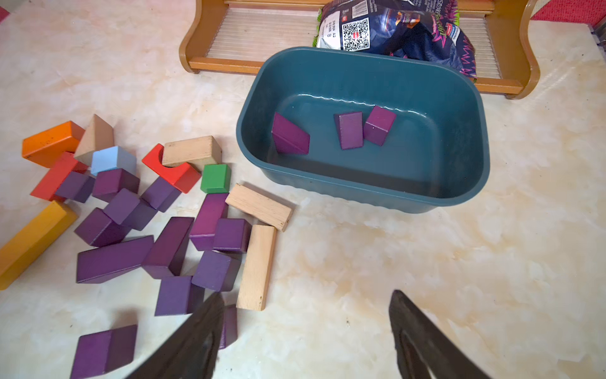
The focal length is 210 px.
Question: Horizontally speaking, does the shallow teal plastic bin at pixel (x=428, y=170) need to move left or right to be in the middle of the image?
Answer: Left

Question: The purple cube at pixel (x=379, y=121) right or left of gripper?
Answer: Right

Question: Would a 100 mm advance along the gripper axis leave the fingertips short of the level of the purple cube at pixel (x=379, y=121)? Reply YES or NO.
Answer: YES

